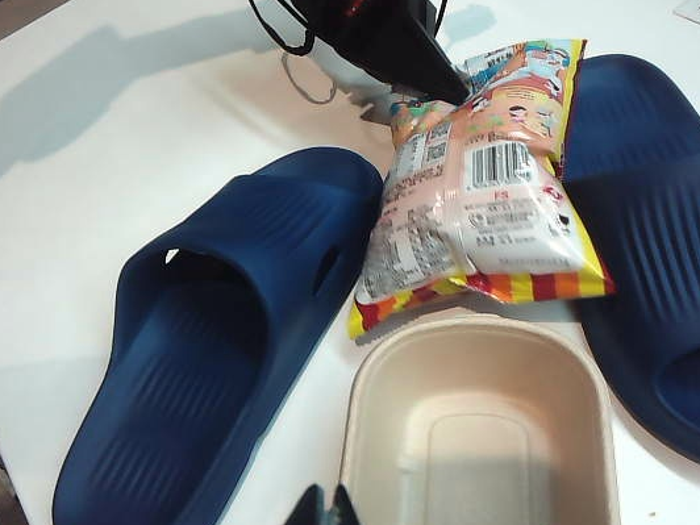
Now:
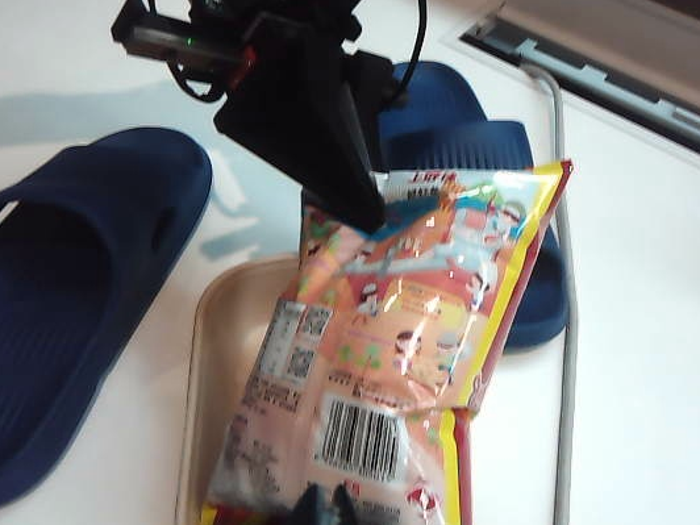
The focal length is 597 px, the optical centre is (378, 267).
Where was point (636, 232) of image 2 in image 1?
out of view
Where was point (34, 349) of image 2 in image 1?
[192, 405]
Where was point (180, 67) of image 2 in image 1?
moved
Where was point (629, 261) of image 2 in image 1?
out of view
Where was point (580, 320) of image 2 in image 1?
out of view
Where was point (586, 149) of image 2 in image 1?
out of view
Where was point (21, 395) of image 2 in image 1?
[176, 458]
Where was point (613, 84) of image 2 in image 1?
out of view
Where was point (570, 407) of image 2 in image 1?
out of view
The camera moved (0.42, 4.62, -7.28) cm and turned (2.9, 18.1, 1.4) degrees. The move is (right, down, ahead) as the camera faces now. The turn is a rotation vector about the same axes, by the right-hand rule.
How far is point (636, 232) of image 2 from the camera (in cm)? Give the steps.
In image 1: out of view, so can't triangulate
Depth by eye ≈ 45.7 cm
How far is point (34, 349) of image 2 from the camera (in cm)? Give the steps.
In image 1: (192, 405)
Lens distortion: small
Without the rotation = (192, 405) rotated by (-2.9, -18.1, -1.4) degrees = (-47, 472)
Shift in y = 472 - 349 = 123 px
Pixels from centre = 472 - 267 = 205 px
Depth = (focal length * move down - pixels from centre * move ahead) / shift = (597 * 4.62 - 205 * (-7.28)) / 123 = (2758.14 - (-1492.4)) / 123 = 4250.54 / 123 = 34.6 cm
